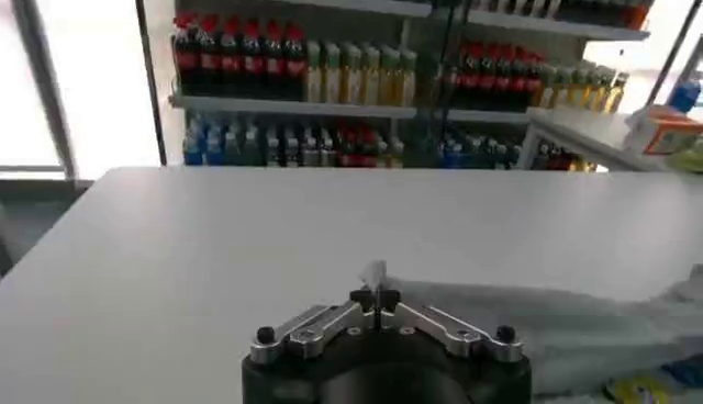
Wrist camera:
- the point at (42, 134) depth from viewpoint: 70.1 inches
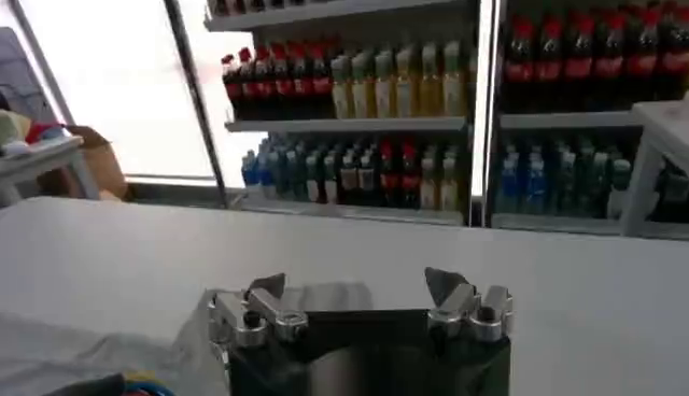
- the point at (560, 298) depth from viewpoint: 12.8 inches
